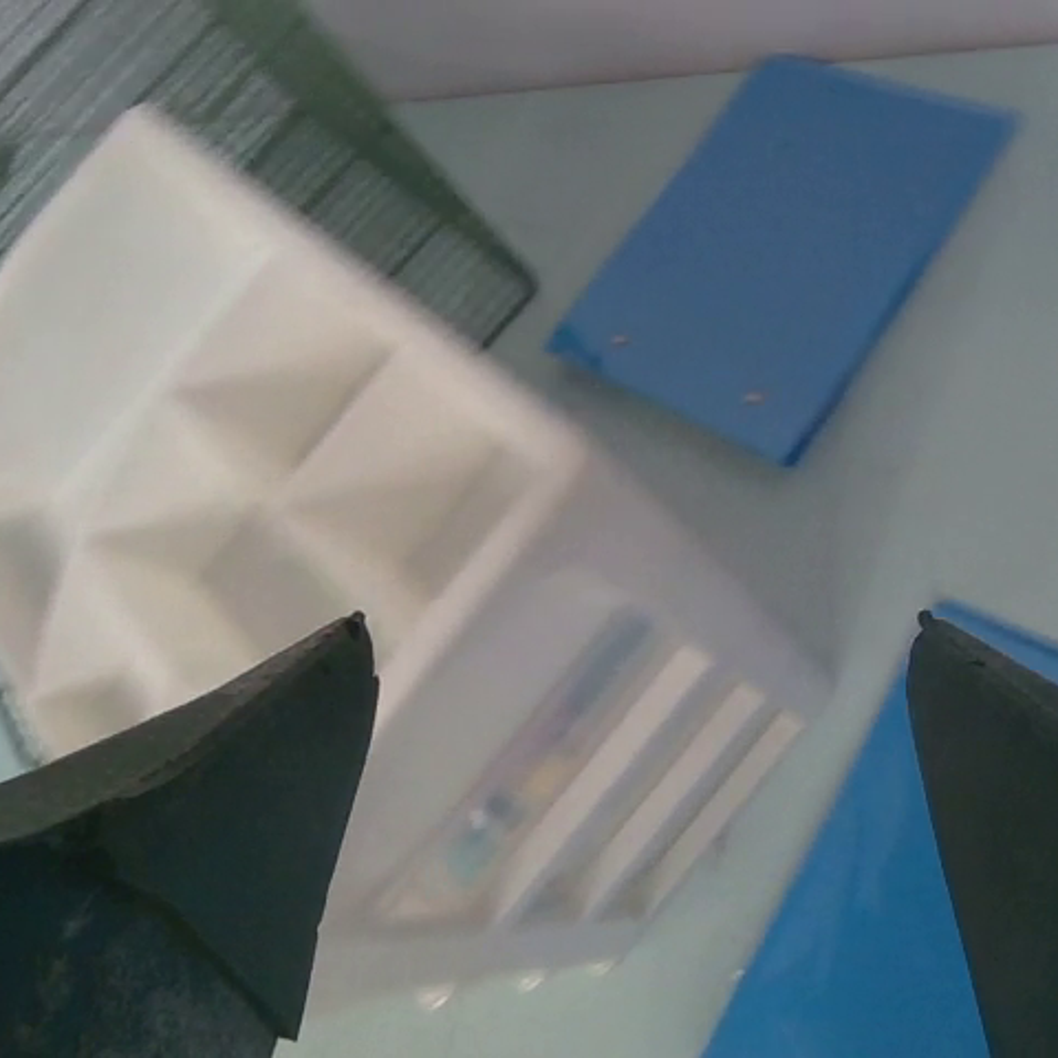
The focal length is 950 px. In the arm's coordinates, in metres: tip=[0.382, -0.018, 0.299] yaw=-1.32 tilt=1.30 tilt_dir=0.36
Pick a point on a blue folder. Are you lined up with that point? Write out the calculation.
Blue folder: at (728, 318)
Going straight down, the gripper lands at: (891, 809)
Offset right in the picture ≈ -0.059 m
Offset up in the picture ≈ 0.252 m
Picture right, in the arm's axes = (cos(yaw), sin(yaw)) = (cos(-1.32), sin(-1.32)) = (0.248, -0.969)
Picture up, in the arm's axes = (-sin(yaw), cos(yaw)) = (0.969, 0.248)
Move = offset right × picture right + offset up × picture up = -0.059 × (0.248, -0.969) + 0.252 × (0.969, 0.248) = (0.230, 0.120) m
Goal = tip + move = (0.382, -0.018) + (0.230, 0.120) = (0.612, 0.102) m
Distance to move = √(0.230² + 0.120²) = 0.259 m
Lined up (within 0.02 m)? 0.259 ≥ 0.02, so no
